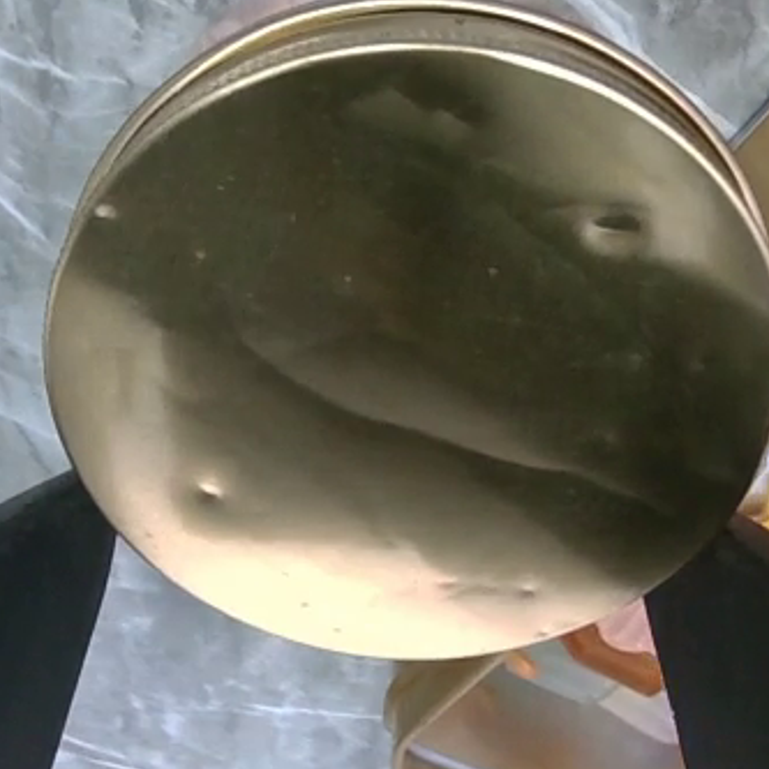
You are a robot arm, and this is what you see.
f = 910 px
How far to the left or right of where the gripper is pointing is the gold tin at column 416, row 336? Should be 0.7 cm to the right.
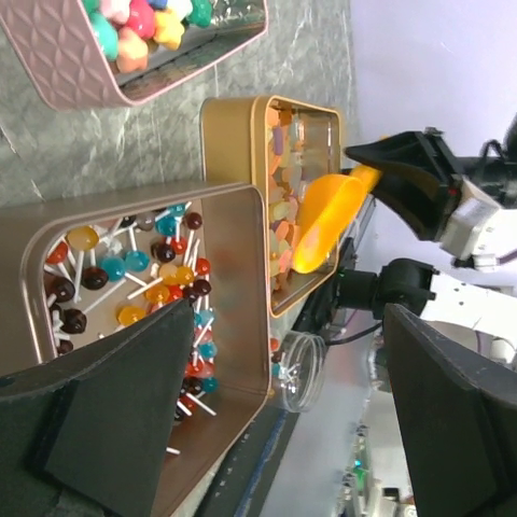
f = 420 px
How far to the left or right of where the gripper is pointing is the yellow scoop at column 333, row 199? Should be 3.0 cm to the right.
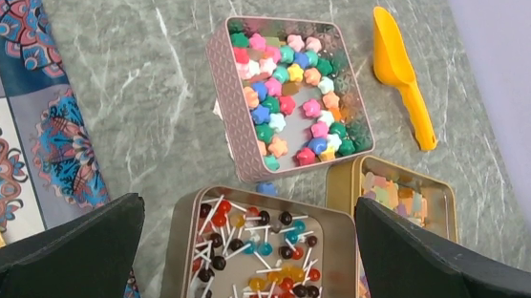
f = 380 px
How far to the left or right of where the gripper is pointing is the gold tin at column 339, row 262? Should be 8.8 cm to the right.
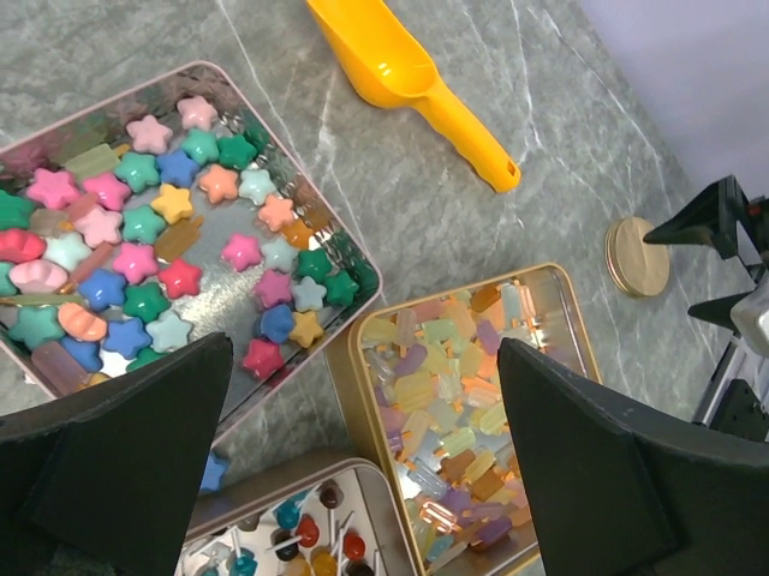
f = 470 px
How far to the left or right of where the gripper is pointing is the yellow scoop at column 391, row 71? Should be 0.8 cm to the right.
